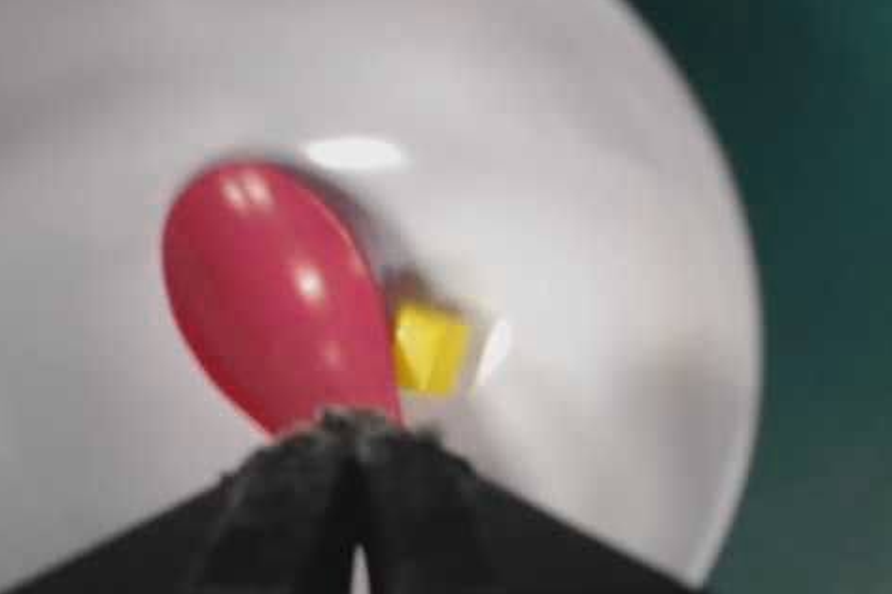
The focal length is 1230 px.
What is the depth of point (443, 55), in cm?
21.9
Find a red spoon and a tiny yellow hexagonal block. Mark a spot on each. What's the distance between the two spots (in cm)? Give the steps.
Red spoon: at (278, 309), depth ≈ 24.5 cm
Tiny yellow hexagonal block: at (429, 337), depth ≈ 23.8 cm
Offset across the image ≈ 3.0 cm
Depth offset = 24.5 - 23.8 = 0.7 cm
Distance = √(offset across the image² + depth offset²) = √(3.0² + 0.7²) = 3.1 cm
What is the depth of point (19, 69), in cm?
21.1
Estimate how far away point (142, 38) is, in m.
0.217
